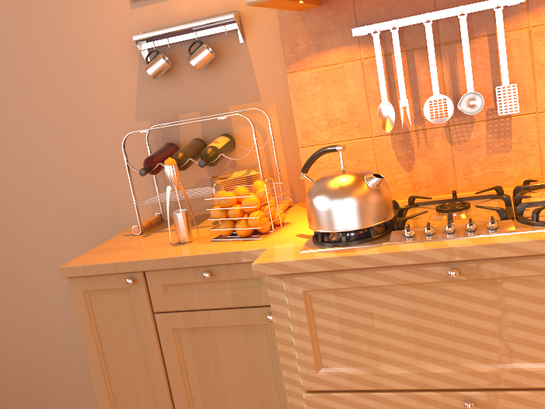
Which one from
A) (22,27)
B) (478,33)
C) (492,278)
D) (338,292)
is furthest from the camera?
(22,27)

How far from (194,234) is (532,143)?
44.3 inches

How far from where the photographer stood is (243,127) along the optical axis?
261 centimetres

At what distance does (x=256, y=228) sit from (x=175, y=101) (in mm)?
778

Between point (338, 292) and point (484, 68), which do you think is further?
point (484, 68)

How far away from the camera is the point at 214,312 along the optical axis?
2136 mm

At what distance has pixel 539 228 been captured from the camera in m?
1.73

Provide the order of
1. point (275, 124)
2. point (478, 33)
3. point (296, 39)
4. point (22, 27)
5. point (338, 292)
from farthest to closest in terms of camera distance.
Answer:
1. point (22, 27)
2. point (275, 124)
3. point (296, 39)
4. point (478, 33)
5. point (338, 292)

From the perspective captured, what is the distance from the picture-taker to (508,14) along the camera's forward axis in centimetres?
214

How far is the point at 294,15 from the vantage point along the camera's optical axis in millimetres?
2313

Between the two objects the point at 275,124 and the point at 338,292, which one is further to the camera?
the point at 275,124

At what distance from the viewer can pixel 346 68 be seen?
2306mm

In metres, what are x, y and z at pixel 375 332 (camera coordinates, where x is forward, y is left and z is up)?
(1.85, -0.28, -0.34)

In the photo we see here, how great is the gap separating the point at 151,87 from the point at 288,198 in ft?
2.26

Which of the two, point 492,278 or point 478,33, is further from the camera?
point 478,33

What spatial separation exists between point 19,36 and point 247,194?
1.29m

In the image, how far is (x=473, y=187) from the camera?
7.49 feet

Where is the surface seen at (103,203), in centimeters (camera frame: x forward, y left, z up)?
(285, 71, 1)

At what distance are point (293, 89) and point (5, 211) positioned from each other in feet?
4.82

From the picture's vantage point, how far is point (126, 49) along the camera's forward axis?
2662mm

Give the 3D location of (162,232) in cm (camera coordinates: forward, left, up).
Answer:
(251, 40, -10)

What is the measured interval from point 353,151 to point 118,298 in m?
0.93

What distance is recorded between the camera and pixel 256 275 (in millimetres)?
1880
